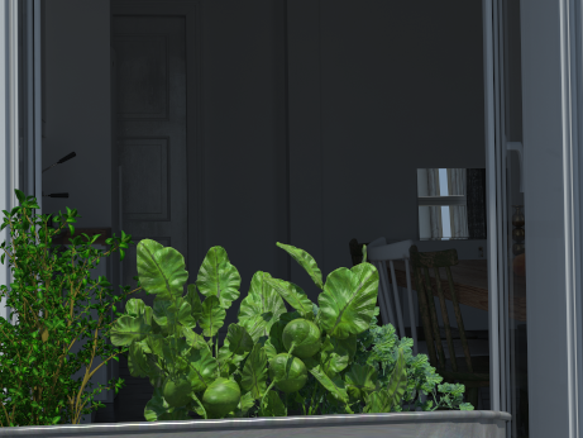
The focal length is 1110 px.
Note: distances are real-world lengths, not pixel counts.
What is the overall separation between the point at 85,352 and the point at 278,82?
7114 millimetres

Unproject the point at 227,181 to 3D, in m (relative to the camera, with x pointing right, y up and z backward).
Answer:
(-0.46, 0.27, -7.95)

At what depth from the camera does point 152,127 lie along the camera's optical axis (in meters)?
7.93

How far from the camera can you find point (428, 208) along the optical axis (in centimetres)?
811

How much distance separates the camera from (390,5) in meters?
8.10

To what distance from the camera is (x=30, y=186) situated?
1.55 metres

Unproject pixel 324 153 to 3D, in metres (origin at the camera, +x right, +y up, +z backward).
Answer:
(0.24, 0.47, -8.04)

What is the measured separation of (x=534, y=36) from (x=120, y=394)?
26.8ft

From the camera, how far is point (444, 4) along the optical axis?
8155 millimetres

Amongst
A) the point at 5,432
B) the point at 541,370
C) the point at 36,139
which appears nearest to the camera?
the point at 5,432

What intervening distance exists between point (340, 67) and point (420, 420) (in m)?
7.27

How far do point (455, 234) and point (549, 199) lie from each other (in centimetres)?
486

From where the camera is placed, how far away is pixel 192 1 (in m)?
7.88

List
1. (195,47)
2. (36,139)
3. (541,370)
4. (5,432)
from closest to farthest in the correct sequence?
(5,432), (36,139), (195,47), (541,370)

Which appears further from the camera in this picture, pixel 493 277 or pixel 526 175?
pixel 526 175

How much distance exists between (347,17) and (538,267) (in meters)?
5.11

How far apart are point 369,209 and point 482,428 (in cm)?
719

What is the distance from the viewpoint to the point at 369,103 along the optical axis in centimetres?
808

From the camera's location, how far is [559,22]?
2.25 metres

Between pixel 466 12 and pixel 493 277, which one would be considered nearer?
pixel 493 277

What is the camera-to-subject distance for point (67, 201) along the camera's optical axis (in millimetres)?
5582

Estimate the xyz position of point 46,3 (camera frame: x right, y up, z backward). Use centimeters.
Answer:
(-124, 109, -556)

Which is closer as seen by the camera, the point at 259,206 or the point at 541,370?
the point at 259,206
